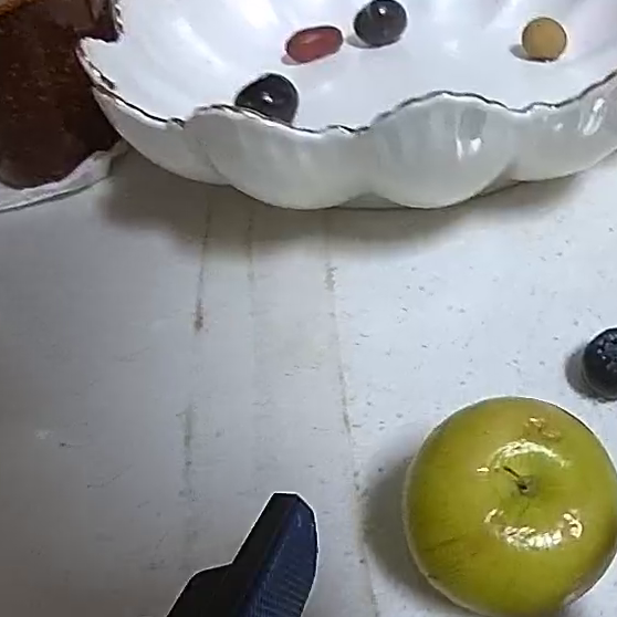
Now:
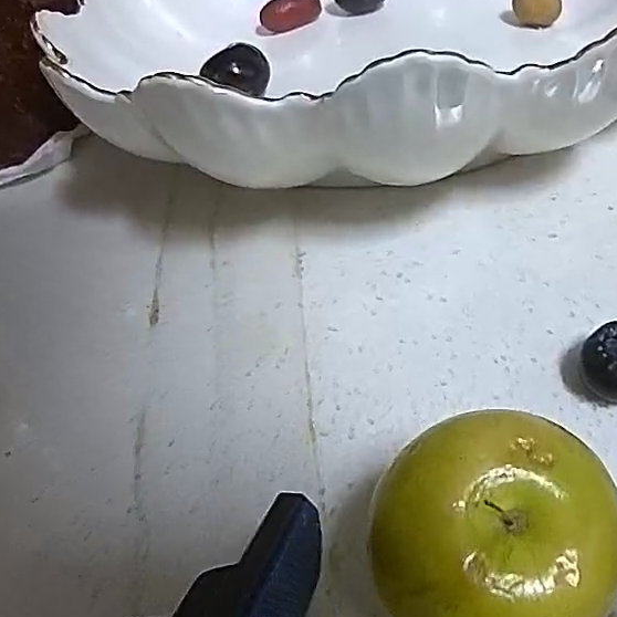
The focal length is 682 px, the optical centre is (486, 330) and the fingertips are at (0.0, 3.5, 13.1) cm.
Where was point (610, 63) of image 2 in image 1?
[610, 102]
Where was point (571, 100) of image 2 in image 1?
[576, 133]
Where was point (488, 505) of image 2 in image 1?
[506, 470]
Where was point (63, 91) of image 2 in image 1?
[116, 116]
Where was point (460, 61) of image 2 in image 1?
[480, 101]
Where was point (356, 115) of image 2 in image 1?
[389, 147]
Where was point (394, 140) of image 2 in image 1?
[420, 169]
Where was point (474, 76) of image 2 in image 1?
[492, 114]
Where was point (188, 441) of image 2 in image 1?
[234, 433]
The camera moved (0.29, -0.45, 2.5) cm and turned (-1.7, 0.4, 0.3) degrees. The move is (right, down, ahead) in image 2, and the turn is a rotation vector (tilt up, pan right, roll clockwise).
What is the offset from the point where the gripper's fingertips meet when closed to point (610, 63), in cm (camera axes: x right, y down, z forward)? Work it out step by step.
In image 1: (610, 102)
Lens distortion: too large to triangulate
Depth by eye ≈ 17.3 cm
Right of the camera ≈ 3.4 cm
Down from the camera ≈ -7.3 cm
From the fingertips = (right, down, depth) - fingertips = (3.4, -7.3, 17.3) - (0.0, 3.5, 13.1) = (3.4, -10.8, 4.2) cm
Would closing now pinch that exact spot? no
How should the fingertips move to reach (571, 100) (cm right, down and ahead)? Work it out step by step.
In image 1: (576, 133)
Lens distortion: too large to triangulate
Depth by eye ≈ 18.3 cm
Right of the camera ≈ 2.4 cm
Down from the camera ≈ -6.5 cm
From the fingertips = (right, down, depth) - fingertips = (2.4, -6.5, 18.3) - (0.0, 3.5, 13.1) = (2.4, -10.0, 5.2) cm
Would closing now pinch that exact spot? no
